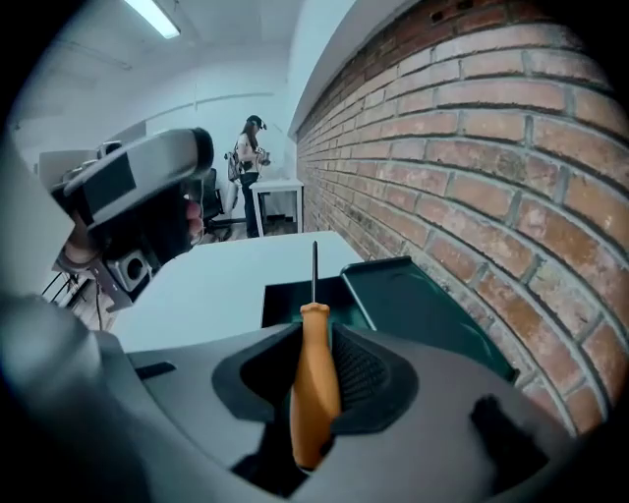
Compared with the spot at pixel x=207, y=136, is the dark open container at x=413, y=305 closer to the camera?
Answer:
No
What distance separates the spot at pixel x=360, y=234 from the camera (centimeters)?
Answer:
55.6
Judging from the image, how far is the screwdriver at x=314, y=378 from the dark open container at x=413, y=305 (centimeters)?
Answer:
16.3
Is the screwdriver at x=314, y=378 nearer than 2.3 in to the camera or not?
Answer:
No
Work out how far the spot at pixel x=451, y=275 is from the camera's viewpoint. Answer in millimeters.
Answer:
220
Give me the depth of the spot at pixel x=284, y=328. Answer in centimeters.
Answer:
9.2
